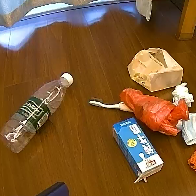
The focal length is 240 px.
What depth does the camera see the blue milk carton at <137, 149> at?
A) 46.3 cm
B) 90.4 cm
C) 176.5 cm
=> A) 46.3 cm
Nearer to camera: the red plastic bag at <155, 110>, or the paper bag at <155, 69>?
A) the red plastic bag
B) the paper bag
=> A) the red plastic bag
Which is nearest the camera out of the spot at <72, 180> and the toothbrush at <100, 103>?
A) the spot at <72, 180>
B) the toothbrush at <100, 103>
=> A) the spot at <72, 180>
